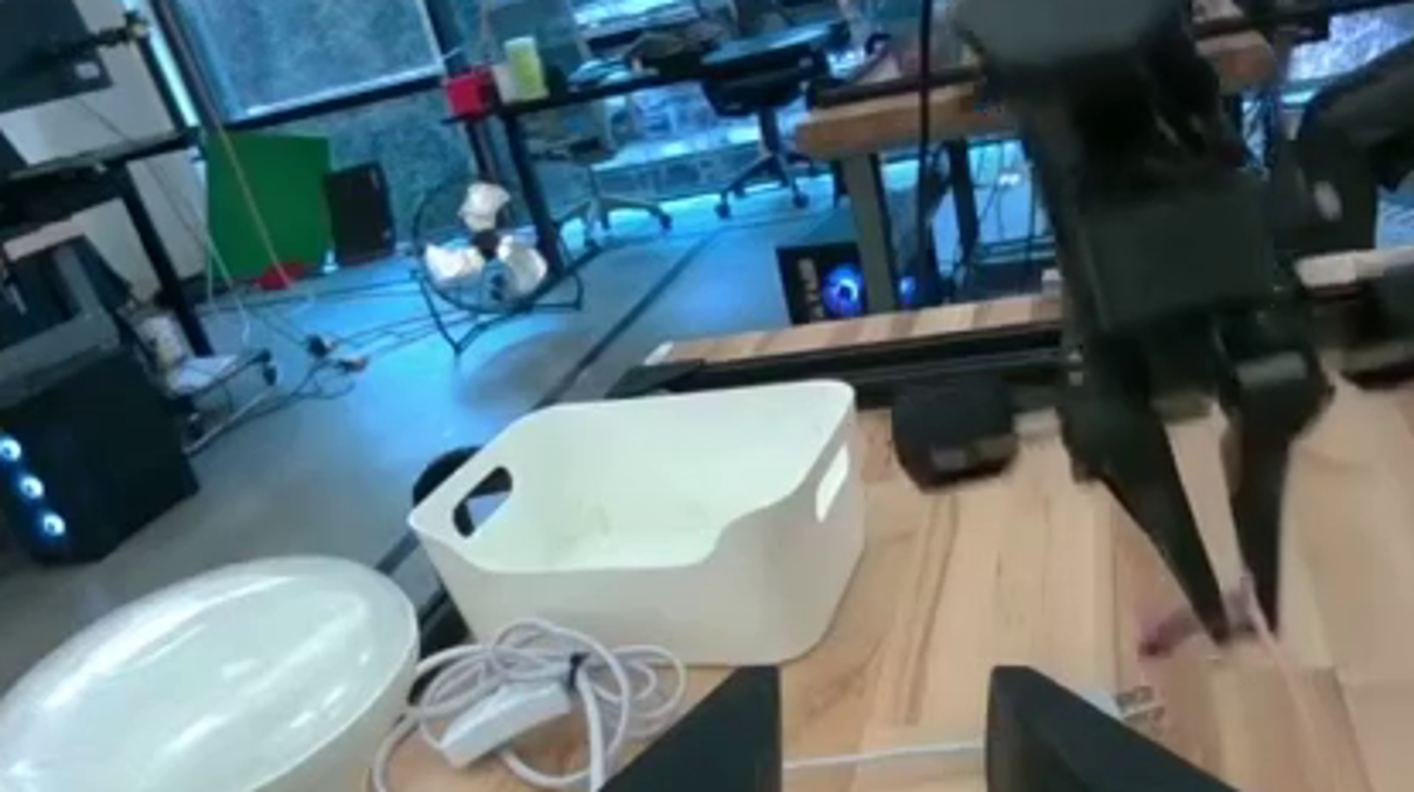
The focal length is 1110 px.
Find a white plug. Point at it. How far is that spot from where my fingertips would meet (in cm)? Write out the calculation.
Where the fingertips would meet: pixel (891, 714), depth ≈ 11.0 cm
White plug: pixel (520, 708), depth ≈ 45.8 cm
Forward = object depth − fingertip depth = 45.8 − 11.0 = 34.8 cm
Right of the fingertips ≈ -12.1 cm
Down from the fingertips ≈ 5.9 cm
Distance = √(forward² + right² + down²) = √(34.8² + (-12.1)² + 5.9²) = 37.3 cm
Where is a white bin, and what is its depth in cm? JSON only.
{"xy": [657, 578], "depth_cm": 47.2}
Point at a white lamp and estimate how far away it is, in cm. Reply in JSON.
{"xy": [172, 759], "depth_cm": 21.5}
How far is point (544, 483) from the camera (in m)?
0.605
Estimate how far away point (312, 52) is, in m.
4.345
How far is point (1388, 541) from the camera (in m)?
0.473
